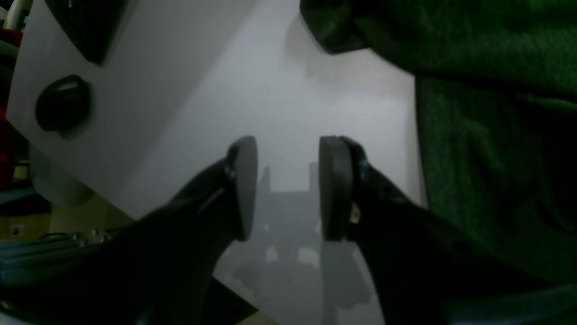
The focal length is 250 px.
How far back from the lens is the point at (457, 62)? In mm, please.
135 millimetres
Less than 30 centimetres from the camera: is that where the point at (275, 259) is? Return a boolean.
true
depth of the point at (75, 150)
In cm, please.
36.0 centimetres
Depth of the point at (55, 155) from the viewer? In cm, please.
39.8 centimetres
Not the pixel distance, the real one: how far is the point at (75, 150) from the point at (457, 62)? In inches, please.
18.7 inches
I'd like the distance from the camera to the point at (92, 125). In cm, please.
33.8 centimetres
